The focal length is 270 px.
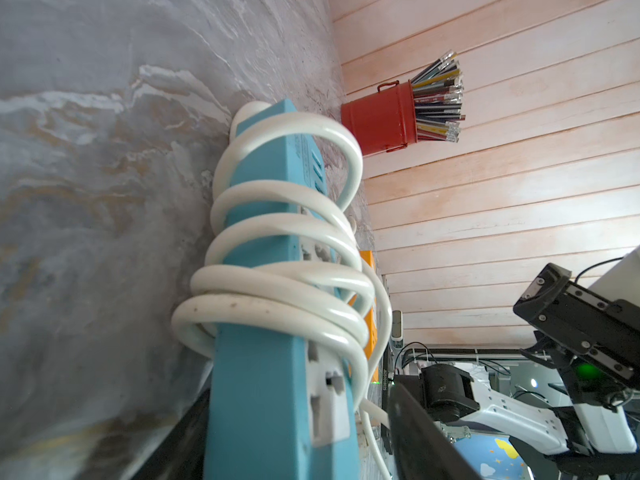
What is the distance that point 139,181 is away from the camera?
0.10 metres

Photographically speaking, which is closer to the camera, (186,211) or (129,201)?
(129,201)

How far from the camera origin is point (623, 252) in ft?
2.15

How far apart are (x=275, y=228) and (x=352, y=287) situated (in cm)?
3.1

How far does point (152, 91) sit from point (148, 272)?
70 millimetres

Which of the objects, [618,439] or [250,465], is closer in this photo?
[250,465]

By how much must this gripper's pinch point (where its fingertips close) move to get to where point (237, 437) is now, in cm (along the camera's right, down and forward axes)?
(-1.5, -0.7, -2.9)

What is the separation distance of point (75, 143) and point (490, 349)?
1.05 metres

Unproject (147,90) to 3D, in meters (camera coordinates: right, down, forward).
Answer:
(-0.070, -0.056, 0.106)

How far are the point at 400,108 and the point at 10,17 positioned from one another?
44.5 centimetres

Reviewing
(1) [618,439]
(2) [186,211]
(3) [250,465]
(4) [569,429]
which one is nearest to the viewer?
(3) [250,465]

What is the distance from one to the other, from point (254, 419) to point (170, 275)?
65 millimetres

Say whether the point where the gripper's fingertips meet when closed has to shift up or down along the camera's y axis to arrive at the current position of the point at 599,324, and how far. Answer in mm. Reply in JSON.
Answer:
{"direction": "down", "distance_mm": 33}

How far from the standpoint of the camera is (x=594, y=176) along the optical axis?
0.60 meters

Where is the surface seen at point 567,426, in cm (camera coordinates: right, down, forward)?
(46.1, 32.7, 52.2)

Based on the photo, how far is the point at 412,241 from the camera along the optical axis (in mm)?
749

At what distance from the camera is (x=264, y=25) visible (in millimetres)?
219

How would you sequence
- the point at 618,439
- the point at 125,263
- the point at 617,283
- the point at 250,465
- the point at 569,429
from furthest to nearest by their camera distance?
the point at 569,429, the point at 618,439, the point at 617,283, the point at 125,263, the point at 250,465

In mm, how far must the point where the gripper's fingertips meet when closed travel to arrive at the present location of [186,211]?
87

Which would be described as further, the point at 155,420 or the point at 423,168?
the point at 423,168

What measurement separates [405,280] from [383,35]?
1.878 feet

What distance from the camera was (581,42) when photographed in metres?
0.51

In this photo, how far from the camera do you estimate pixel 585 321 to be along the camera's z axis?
1.023 feet

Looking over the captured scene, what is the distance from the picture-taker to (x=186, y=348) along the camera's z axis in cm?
10.7

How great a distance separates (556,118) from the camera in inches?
22.24

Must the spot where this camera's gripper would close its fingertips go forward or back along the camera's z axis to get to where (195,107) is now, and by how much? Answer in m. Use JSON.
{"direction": "forward", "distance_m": 0.036}

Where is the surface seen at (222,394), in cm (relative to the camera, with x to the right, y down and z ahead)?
(-2.6, 3.9, 7.0)
